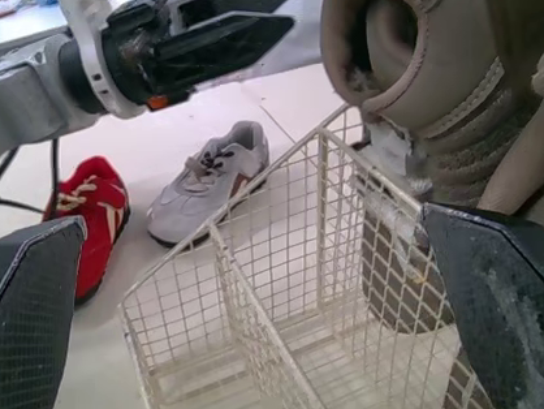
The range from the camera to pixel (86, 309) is 16.7 inches.
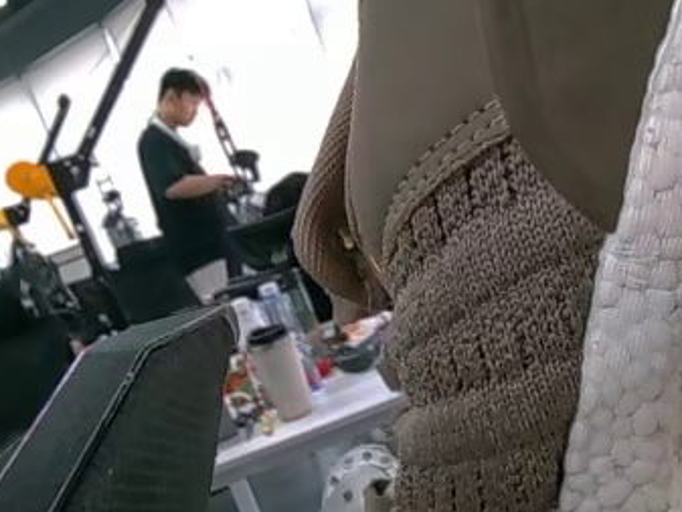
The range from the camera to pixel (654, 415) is 3.7 inches.
